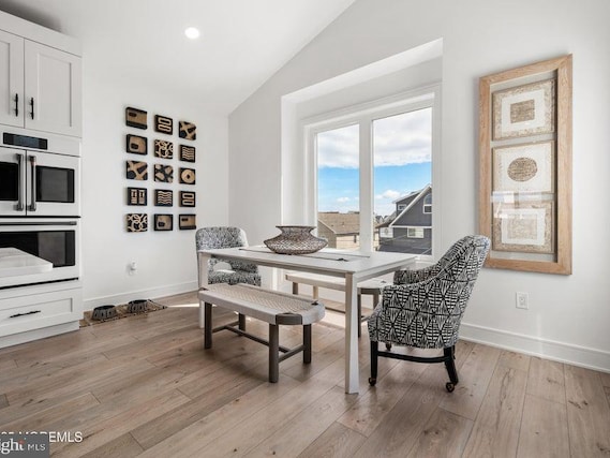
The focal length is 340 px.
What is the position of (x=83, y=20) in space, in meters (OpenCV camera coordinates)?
(-1.93, -1.81, 3.03)

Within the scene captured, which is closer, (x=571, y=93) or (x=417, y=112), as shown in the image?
(x=571, y=93)

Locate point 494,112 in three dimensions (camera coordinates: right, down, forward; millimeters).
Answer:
(1449, -891, 2517)

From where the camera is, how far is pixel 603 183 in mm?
2121

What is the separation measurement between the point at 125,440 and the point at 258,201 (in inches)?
129

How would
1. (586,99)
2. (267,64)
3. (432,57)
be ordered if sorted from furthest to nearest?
(267,64) → (432,57) → (586,99)

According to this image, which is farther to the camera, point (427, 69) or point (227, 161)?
point (227, 161)

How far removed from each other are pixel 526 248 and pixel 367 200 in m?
1.77

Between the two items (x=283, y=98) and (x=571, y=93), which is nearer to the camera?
(x=571, y=93)

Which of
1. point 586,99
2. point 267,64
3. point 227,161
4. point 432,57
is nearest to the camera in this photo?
point 586,99

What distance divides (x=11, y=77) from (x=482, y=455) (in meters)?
3.84

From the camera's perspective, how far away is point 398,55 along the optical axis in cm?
315

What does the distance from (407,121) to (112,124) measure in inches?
126

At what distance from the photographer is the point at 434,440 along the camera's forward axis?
1.51 metres

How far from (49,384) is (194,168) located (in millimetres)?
2997

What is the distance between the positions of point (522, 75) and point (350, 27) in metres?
1.87

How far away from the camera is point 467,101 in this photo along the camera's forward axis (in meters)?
2.66

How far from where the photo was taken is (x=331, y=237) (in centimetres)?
424

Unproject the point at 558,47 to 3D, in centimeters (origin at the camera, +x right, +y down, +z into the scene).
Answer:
(176, -126, 227)

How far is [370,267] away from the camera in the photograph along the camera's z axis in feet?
6.46

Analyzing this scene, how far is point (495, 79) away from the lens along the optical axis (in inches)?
97.6

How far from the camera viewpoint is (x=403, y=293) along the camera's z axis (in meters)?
1.89

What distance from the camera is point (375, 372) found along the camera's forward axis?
2010mm
